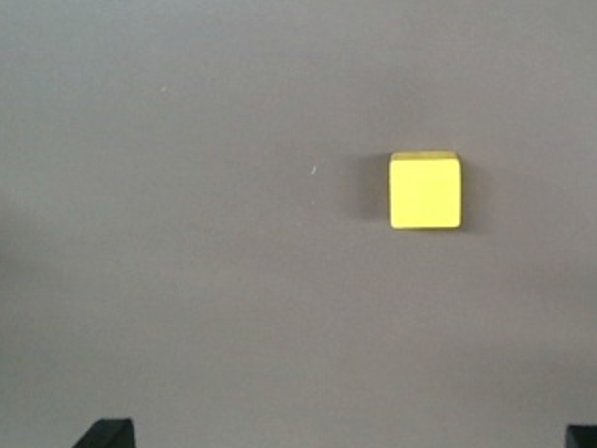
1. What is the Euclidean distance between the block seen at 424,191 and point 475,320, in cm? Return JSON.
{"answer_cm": 13.0}
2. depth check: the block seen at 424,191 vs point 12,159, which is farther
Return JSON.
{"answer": "point 12,159"}
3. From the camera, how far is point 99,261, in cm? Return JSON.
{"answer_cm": 61.7}
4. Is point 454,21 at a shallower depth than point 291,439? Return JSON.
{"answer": true}
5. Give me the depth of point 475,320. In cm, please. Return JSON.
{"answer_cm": 57.6}
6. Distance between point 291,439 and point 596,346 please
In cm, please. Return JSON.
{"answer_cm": 25.9}
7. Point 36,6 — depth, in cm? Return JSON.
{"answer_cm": 58.3}
